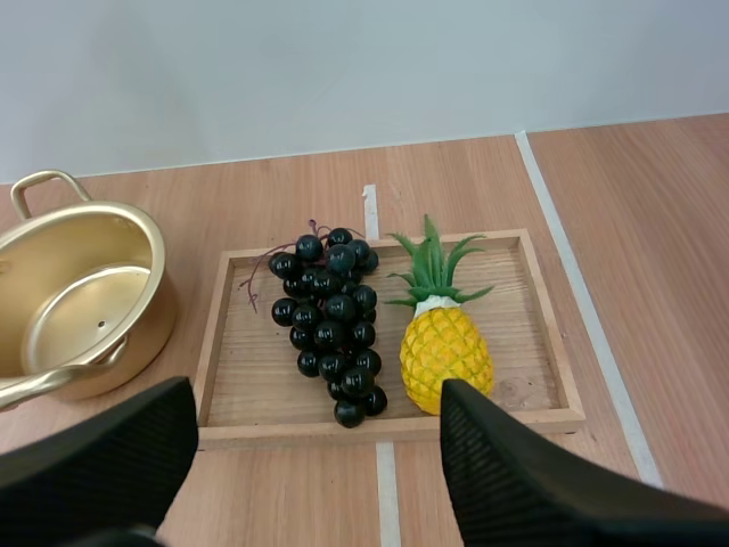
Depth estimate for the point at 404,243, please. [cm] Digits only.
32.1
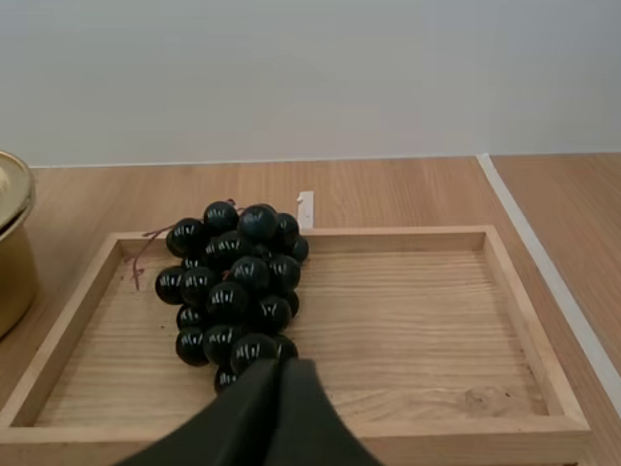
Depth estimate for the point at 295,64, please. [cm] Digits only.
43.9
